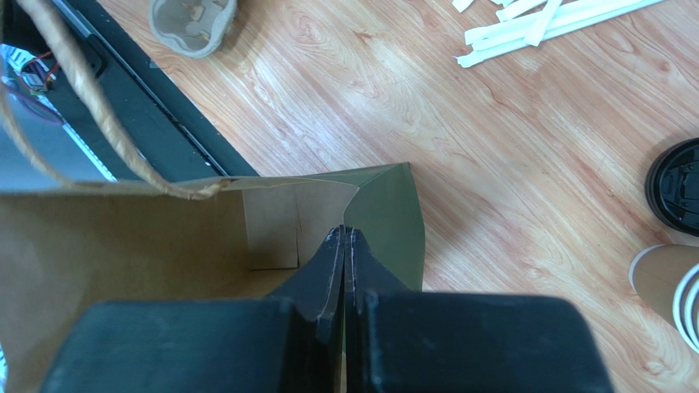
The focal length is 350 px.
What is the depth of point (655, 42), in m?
0.33
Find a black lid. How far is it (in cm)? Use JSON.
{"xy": [673, 173], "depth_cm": 32.0}
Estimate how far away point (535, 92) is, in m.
0.36
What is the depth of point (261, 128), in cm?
43.2
